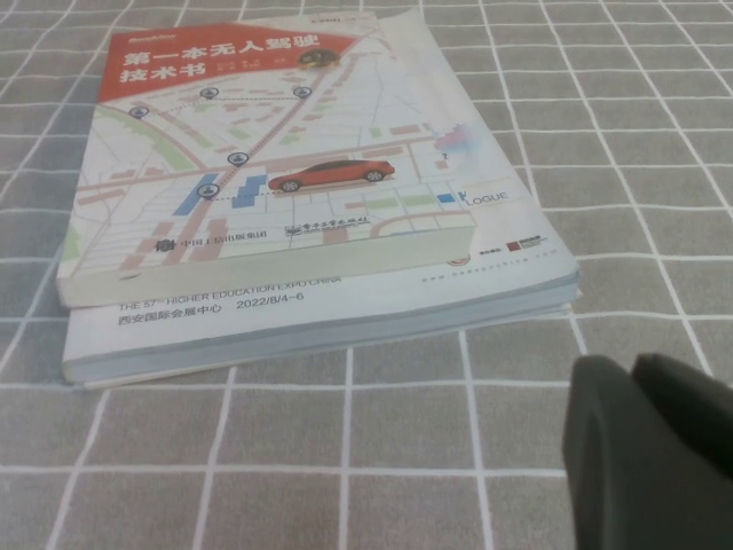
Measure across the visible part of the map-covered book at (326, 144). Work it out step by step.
True size ~ 19.6 cm
Opposite edges: (82, 172), (461, 130)
Size in the image = sqrt((461 - 82)**2 + (172 - 130)**2) = 381 px
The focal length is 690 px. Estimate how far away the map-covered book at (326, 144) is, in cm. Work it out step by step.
Depth = focal length * true size / size in the image = 690 * 19.6 / 381 = 35.5 cm
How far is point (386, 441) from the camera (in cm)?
25.7
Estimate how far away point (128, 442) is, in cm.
25.9
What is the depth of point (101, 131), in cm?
35.9
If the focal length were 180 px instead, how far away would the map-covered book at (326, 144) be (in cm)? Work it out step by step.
Depth = focal length * true size / size in the image = 180 * 19.6 / 381 = 9.3 cm
